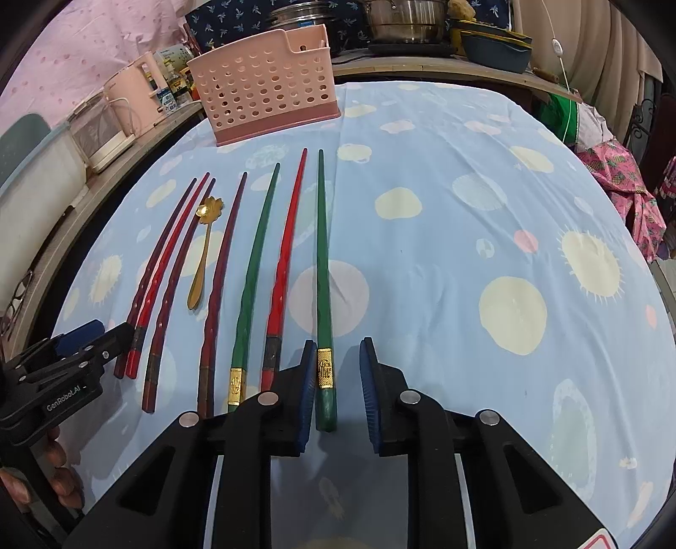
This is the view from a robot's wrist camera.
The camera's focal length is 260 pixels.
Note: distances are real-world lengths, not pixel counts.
<question>What's the length of the vector from the spot at pixel (278, 210) to the spot at pixel (372, 267)? No need to be exact.</question>
<answer>~4 inches</answer>
<question>Is the spot at pixel (308, 158) less than 4 inches away from where the picture was taken? True or false?</question>
<answer>false</answer>
<question>nearer the camera? the spot at pixel (372, 267) or the spot at pixel (448, 194)</question>
<answer>the spot at pixel (372, 267)</answer>
<question>Length of the straight line joining the spot at pixel (308, 158) and the spot at pixel (132, 409)? No need to be exact.</question>
<answer>~10 inches</answer>
<question>Which is farther out, the spot at pixel (278, 210) or the spot at pixel (132, 409)?</question>
<answer>the spot at pixel (278, 210)</answer>
